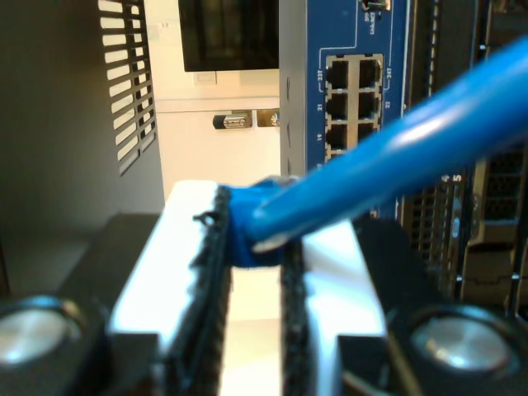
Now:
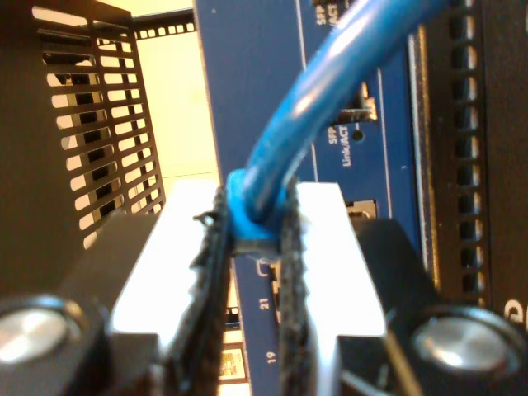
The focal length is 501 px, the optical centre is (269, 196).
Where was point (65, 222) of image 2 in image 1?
[102, 103]
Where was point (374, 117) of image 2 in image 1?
[389, 9]
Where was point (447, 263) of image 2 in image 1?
[416, 83]
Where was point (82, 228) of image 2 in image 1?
[110, 111]
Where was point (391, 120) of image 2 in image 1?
[396, 12]
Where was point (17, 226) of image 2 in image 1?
[80, 96]
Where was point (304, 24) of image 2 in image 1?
out of view
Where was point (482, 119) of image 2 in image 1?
[440, 12]
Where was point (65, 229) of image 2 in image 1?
[102, 109]
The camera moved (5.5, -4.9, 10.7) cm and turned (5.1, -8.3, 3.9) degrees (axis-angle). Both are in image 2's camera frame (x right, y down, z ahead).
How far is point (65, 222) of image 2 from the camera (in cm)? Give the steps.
Same point in image 1: (102, 103)
Lens distortion: small
Corrected for the turn = (102, 103) rotated by (-5.1, 8.3, -3.9) degrees = (177, 160)
Parallax in x = 177 - 65 = 112 px
Pixels from centre = 177 - 269 = -92 px
Depth = (focal length * move right - pixels from centre * move ahead) / parallax = (501 * 5.5 - (-92) * 10.7) / 112 = (2755.5 - (-984.4)) / 112 = 3739.9 / 112 = 33.4 cm
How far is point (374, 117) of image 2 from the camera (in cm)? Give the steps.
Same point in image 1: (389, 9)
Lens distortion: small
Corrected for the turn = (389, 9) rotated by (-5.1, 8.3, -3.9) degrees = (452, 41)
Parallax in x = 452 - 374 = 78 px
Pixels from centre = 452 - 269 = 183 px
Depth = (focal length * move right - pixels from centre * move ahead) / parallax = (501 * 5.5 - 183 * 10.7) / 78 = (2755.5 - 1958.1) / 78 = 797.4 / 78 = 10.2 cm
